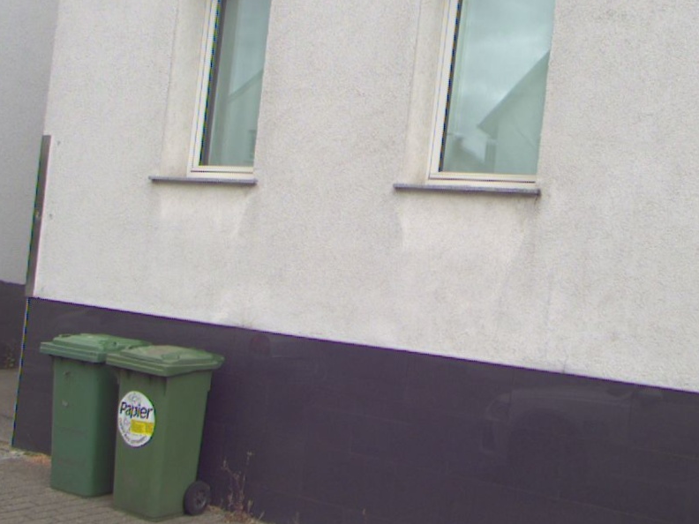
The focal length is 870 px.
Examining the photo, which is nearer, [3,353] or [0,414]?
[0,414]

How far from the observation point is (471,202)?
4559 millimetres

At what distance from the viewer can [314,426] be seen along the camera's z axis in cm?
490

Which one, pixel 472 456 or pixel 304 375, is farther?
pixel 304 375

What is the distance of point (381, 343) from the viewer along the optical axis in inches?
188

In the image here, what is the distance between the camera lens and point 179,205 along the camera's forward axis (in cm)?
567

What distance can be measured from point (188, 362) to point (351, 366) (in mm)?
999

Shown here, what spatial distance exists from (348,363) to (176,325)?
1318 mm

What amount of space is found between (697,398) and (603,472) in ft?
1.81

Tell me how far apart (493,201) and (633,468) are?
1454 millimetres

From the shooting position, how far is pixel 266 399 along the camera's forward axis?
5.09m

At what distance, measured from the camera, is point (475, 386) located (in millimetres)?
4392

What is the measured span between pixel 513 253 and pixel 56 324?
11.1 ft

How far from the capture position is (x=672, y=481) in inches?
151

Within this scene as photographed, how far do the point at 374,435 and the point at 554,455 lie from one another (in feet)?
3.32

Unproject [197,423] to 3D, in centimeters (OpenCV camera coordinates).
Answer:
(-88, 90, 503)

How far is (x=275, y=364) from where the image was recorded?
507 cm

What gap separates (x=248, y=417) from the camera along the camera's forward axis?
203 inches

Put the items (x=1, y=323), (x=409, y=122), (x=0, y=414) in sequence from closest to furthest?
1. (x=409, y=122)
2. (x=0, y=414)
3. (x=1, y=323)

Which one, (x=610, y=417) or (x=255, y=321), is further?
(x=255, y=321)

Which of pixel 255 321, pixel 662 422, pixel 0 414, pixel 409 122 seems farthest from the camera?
pixel 0 414

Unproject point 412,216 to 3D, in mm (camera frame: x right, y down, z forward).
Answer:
(347, -235, 4741)

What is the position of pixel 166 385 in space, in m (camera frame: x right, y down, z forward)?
(-1.01, 0.65, 4.81)
